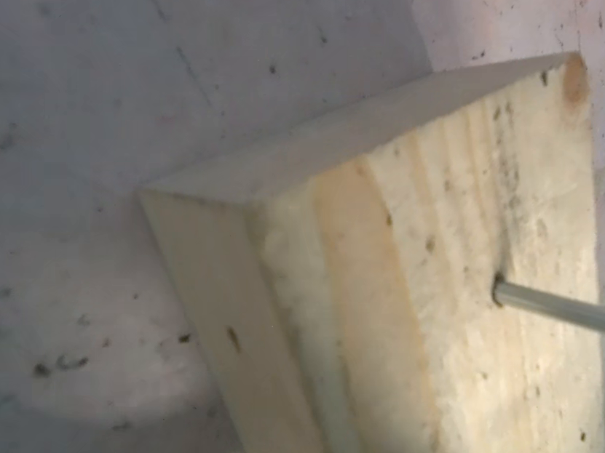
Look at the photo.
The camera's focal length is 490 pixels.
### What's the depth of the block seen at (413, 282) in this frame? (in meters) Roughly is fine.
0.07 m.

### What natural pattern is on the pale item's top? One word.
Grain

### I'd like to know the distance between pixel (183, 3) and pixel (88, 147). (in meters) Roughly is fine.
0.03 m.

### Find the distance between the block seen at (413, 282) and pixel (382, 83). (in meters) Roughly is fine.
0.06 m.

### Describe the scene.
A pale wooden block with slanted sides rests on a light greyish surface marked with dark specks. A thin metal rod comes in from the right and meets the top of the block. The image is somewhat blurry, with shadow over parts of the surface.

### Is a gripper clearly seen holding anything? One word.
No

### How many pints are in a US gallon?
There are 8 pints in a US gallon.

